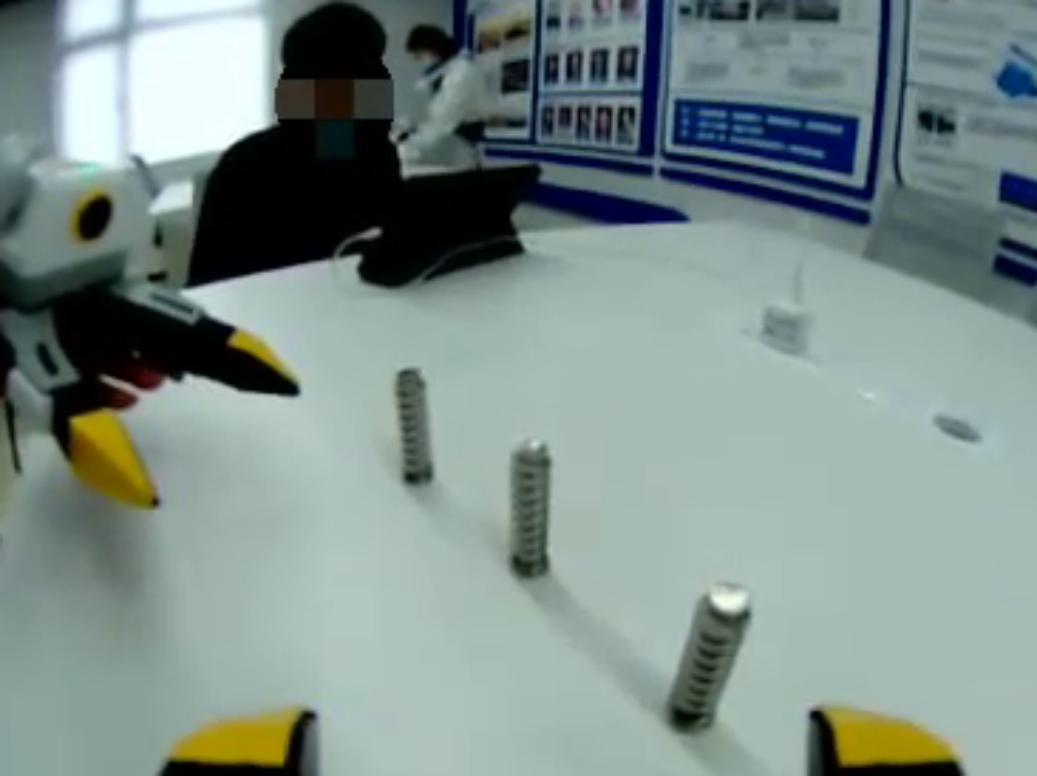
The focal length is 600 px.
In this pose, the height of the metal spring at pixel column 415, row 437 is 0.052 m.
